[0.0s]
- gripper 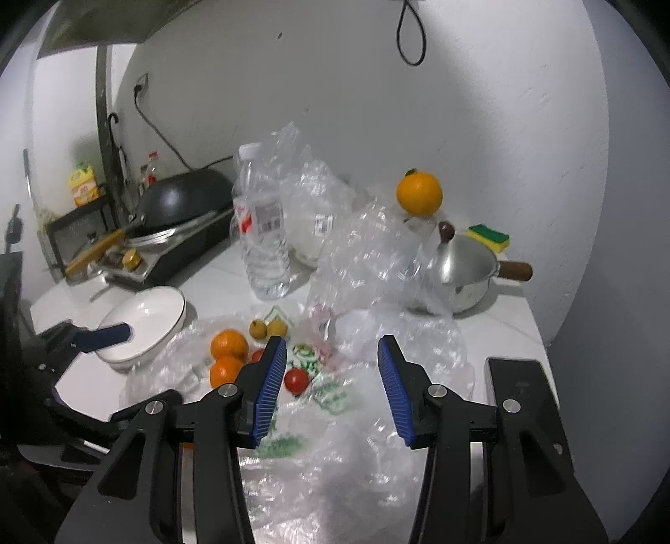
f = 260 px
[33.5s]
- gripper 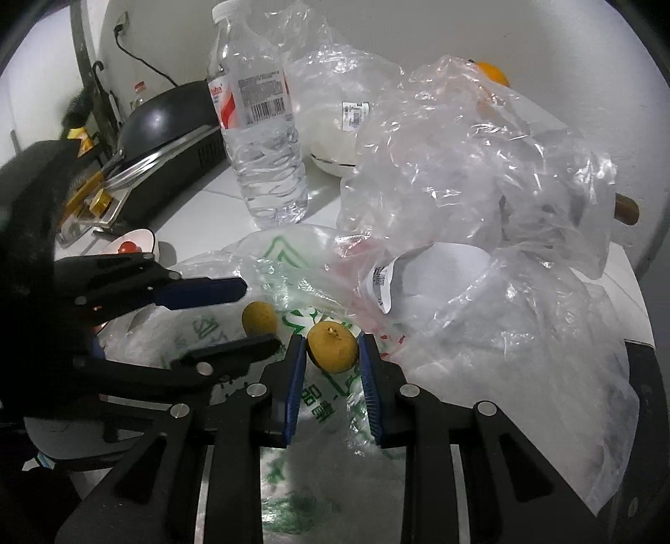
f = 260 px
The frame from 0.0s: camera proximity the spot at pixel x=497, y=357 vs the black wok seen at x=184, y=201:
the spot at pixel x=497, y=357
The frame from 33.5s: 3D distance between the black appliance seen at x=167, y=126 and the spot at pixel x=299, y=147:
0.321 metres
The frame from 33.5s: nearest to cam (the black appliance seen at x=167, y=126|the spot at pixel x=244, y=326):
the spot at pixel x=244, y=326
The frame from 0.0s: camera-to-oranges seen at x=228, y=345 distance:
0.257 metres
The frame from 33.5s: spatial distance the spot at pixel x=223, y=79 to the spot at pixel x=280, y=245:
0.140 metres
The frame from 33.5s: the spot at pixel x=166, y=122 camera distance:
0.330 metres
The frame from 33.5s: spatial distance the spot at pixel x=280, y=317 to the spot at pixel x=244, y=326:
0.027 metres
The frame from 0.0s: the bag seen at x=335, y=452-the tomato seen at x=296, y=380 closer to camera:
the bag
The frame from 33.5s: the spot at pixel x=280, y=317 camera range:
0.175 metres
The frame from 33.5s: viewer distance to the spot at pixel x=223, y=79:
0.140 metres
